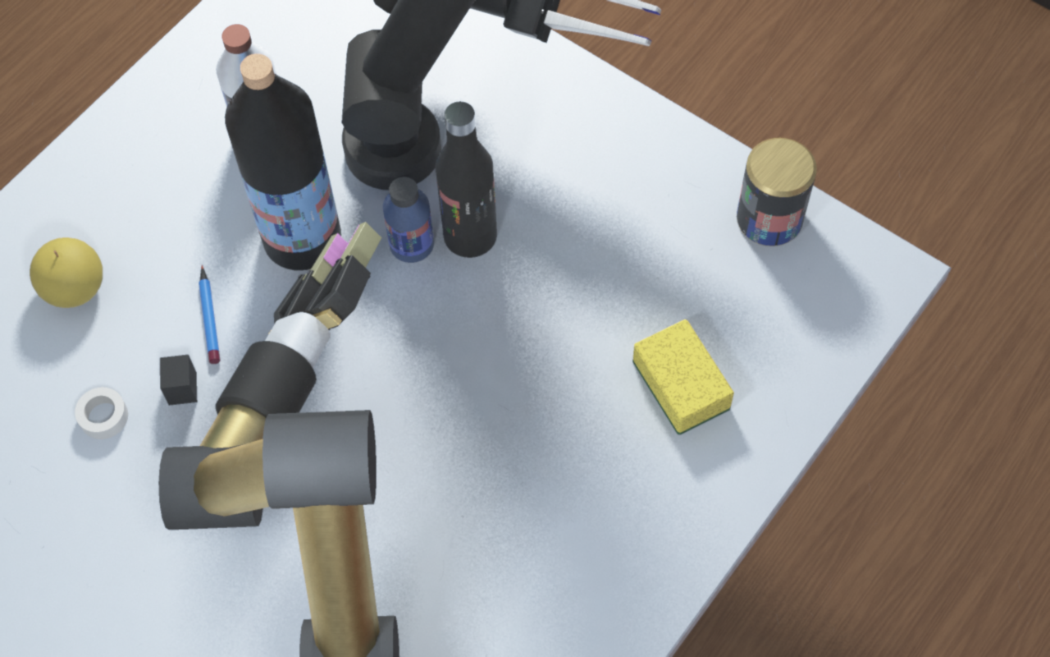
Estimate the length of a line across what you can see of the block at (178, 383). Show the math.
Physical size ≈ 5.1 cm
Edges: (175, 355), (181, 403)
Size in pixels = √((181 - 175)² + (403 - 355)²) = 48 px
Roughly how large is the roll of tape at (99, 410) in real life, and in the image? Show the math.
Physical size ≈ 5.6 cm
Edges: (87, 391), (115, 434)
Size in pixels = √((115 - 87)² + (434 - 391)²) = 51 px
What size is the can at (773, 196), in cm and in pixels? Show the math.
Physical size ≈ 12.2 cm
Edges: (762, 244), (788, 138)
Size in pixels = √((788 - 762)² + (244 - 138)²) = 109 px
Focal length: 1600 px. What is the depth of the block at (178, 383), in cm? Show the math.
Distance = focal length · physical size / size in pixels = 1600 · 5.1 / 48 = 170.0 cm
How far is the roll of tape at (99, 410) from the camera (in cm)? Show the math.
Distance = focal length · physical size / size in pixels = 1600 · 5.6 / 51 = 175.7 cm
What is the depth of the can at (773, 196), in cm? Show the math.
Distance = focal length · physical size / size in pixels = 1600 · 12.2 / 109 = 179.1 cm
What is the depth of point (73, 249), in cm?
169.3
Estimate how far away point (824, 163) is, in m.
2.581
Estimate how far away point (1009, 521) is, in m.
2.295
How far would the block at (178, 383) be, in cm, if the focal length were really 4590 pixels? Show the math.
Distance = focal length · physical size / size in pixels = 4590 · 5.1 / 48 = 487.7 cm
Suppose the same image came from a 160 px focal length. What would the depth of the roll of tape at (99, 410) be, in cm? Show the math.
Distance = focal length · physical size / size in pixels = 160 · 5.6 / 51 = 17.6 cm
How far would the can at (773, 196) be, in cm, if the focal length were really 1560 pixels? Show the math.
Distance = focal length · physical size / size in pixels = 1560 · 12.2 / 109 = 174.6 cm
